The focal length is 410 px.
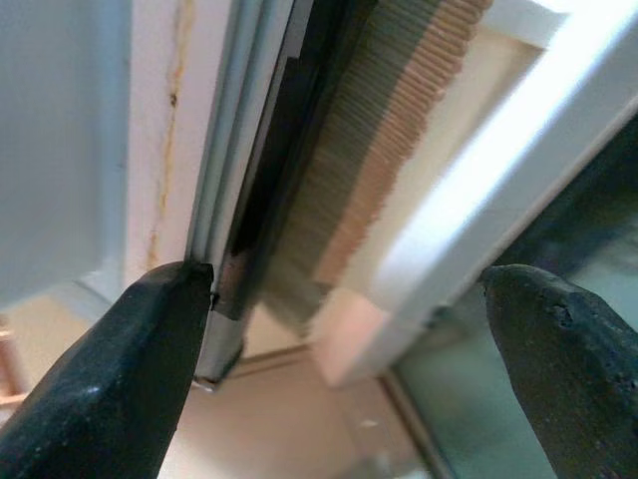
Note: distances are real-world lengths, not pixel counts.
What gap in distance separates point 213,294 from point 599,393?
0.267 feet

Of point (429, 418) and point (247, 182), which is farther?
point (429, 418)

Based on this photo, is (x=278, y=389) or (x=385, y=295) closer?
(x=385, y=295)

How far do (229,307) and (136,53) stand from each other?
0.07 meters

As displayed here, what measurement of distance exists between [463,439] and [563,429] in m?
0.83

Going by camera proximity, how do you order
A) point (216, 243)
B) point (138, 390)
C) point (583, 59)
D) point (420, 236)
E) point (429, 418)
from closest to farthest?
point (138, 390), point (216, 243), point (583, 59), point (420, 236), point (429, 418)

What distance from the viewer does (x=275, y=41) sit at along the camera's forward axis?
7.4 centimetres

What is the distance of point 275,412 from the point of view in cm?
86.9

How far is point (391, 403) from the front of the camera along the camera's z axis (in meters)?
0.87

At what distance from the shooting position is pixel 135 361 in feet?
0.20

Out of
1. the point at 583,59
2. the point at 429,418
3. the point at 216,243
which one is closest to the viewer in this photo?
the point at 216,243

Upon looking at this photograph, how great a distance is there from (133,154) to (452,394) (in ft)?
2.71

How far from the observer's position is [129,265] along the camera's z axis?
0.360 feet

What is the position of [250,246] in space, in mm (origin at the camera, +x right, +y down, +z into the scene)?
(-18, 3, 106)

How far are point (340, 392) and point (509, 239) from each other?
0.53 meters

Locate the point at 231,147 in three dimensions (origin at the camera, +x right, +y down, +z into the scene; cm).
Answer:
(-1.8, -1.8, 8.3)

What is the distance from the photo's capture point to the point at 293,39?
0.266ft

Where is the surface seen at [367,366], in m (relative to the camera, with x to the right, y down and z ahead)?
(0.105, 0.285, 0.874)

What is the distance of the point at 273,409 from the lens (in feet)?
2.86

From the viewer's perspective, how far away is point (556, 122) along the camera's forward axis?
1.603 feet

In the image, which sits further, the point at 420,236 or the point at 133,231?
the point at 420,236

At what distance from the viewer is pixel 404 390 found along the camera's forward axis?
841mm

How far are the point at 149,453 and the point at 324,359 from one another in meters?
0.78
